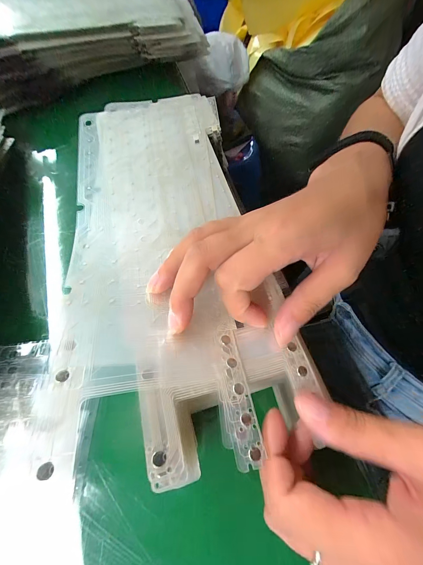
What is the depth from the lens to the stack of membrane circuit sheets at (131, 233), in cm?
18.8
